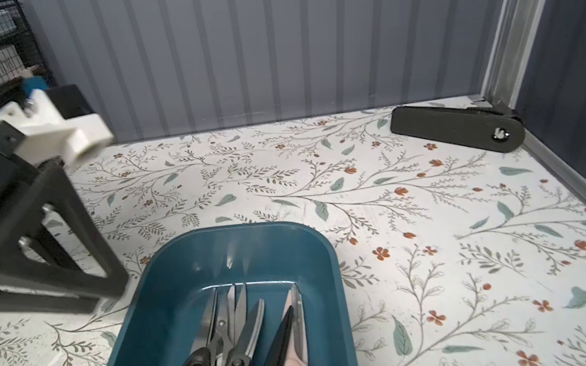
Does the surface at [555, 204] or the surface at [129, 62] sit farther from the camera?

the surface at [129, 62]

i need the depth for the surface at [576, 226]
In centimeters, please. No need to be exact.

38 centimetres

Estimate depth: the surface at [525, 247]. In centimeters, please. No need to be exact.

37 centimetres

